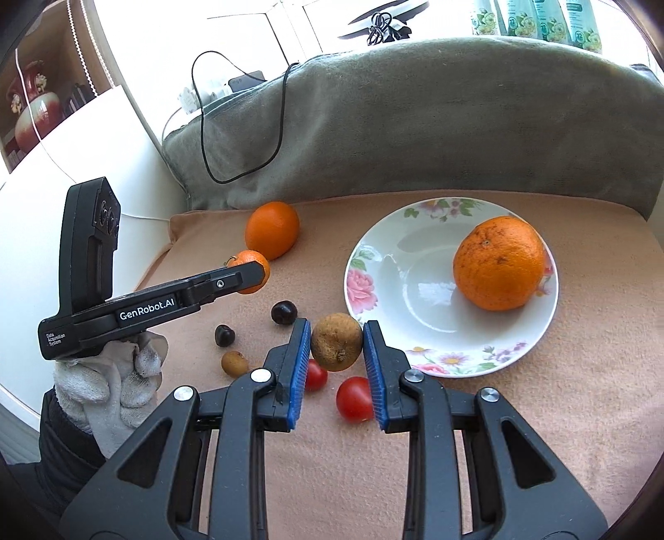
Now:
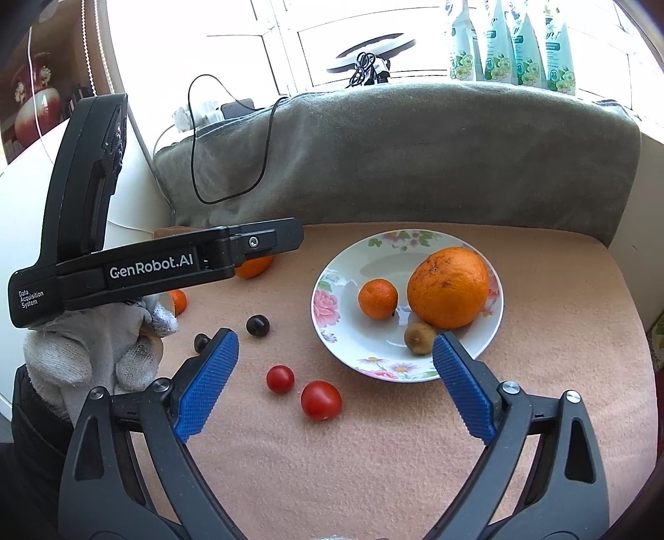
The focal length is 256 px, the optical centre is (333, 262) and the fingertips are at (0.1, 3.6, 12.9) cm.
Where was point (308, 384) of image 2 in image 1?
[344, 381]
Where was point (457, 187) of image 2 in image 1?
[497, 151]
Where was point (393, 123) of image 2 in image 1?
[422, 79]
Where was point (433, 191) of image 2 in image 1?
[471, 155]
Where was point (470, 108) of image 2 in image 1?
[506, 62]
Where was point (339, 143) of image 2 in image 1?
[363, 104]
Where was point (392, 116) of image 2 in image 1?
[420, 73]
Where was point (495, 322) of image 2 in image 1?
[552, 303]
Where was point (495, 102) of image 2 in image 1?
[531, 57]
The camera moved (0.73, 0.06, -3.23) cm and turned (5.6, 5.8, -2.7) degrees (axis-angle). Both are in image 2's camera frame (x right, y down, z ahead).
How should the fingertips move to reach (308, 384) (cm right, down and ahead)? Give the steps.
Same point in image 1: (344, 381)
Lens distortion: too large to triangulate
Estimated depth ≈ 18.6 cm
Right of the camera ≈ -2.0 cm
Down from the camera ≈ 9.7 cm
From the fingertips = (right, down, depth) - fingertips = (-2.0, 9.7, 18.6) - (0.1, 3.6, 12.9) = (-2.1, 6.1, 5.7) cm
If I closed now, would that point be between the fingertips? no
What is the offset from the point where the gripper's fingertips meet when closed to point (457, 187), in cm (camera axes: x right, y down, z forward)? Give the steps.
Same point in image 1: (497, 151)
Lens distortion: too large to triangulate
Estimated depth ≈ 26.6 cm
Right of the camera ≈ 14.5 cm
Down from the camera ≈ -8.7 cm
From the fingertips = (right, down, depth) - fingertips = (14.5, -8.7, 26.6) - (0.1, 3.6, 12.9) = (14.4, -12.3, 13.7) cm
If I closed now, would that point be between the fingertips? no
